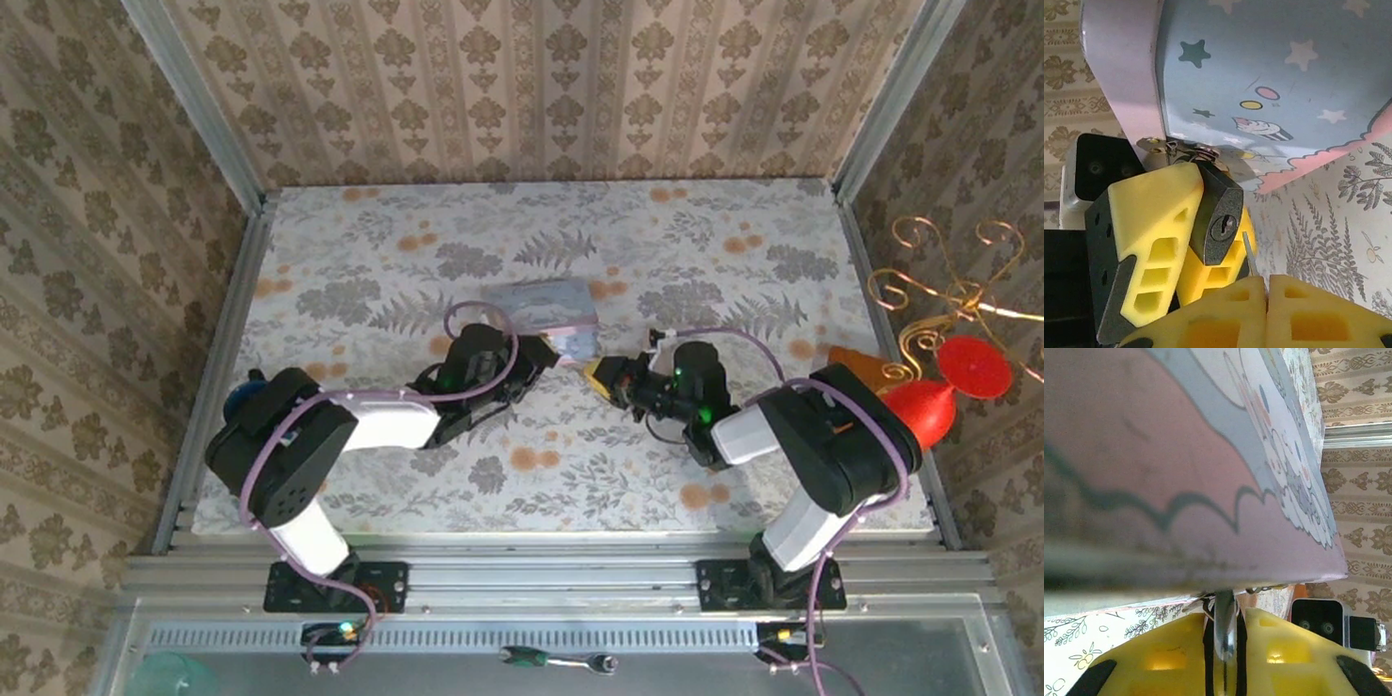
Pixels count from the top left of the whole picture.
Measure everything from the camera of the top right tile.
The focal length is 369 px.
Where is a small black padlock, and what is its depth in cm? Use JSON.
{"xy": [1218, 210], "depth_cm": 13.1}
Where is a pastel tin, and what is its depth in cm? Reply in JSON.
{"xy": [1286, 42], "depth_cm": 8.0}
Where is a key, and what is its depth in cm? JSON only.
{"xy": [1250, 258], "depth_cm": 15.4}
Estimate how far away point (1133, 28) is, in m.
0.08
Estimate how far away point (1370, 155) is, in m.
0.19
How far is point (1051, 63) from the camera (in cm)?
71.7
